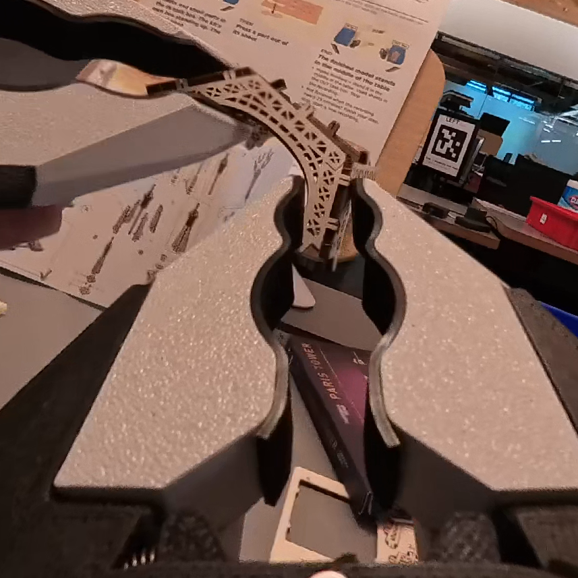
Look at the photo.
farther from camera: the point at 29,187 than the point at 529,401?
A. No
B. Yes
B. Yes

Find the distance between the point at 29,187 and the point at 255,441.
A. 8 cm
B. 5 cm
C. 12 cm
A. 8 cm

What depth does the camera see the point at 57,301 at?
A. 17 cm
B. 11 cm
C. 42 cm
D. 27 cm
C. 42 cm

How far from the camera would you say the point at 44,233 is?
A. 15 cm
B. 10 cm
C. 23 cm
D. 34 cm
A. 15 cm

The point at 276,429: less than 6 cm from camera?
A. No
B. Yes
A. No

